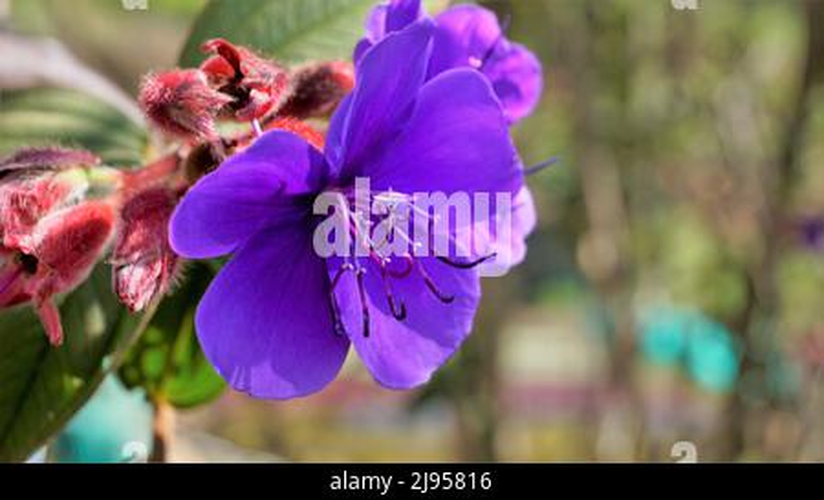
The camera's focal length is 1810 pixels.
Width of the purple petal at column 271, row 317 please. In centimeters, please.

~3.3 centimeters

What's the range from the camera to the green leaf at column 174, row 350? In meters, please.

~0.440 meters

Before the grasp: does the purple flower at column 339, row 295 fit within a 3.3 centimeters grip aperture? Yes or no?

No

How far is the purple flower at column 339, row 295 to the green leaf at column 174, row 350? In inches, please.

~3.4 inches

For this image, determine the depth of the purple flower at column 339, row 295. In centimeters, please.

~36.8 centimeters

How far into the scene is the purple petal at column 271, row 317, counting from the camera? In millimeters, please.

~361 millimeters

